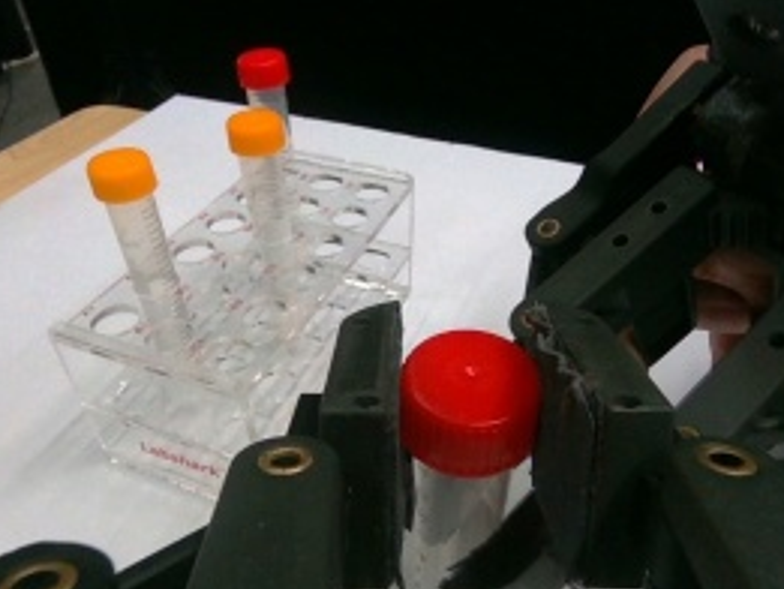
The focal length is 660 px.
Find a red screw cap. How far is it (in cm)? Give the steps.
Location: (470, 374)
Opposite edges: (470, 332), (470, 476)
Apparent span = 476 − 332 = 144 px
Physical span ≈ 2.2 cm
Depth = focal length × physical span ÷ apparent span = 660 × 2.2 ÷ 144 = 10.1 cm
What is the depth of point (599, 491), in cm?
7.5
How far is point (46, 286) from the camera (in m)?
0.363
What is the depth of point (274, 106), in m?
0.287
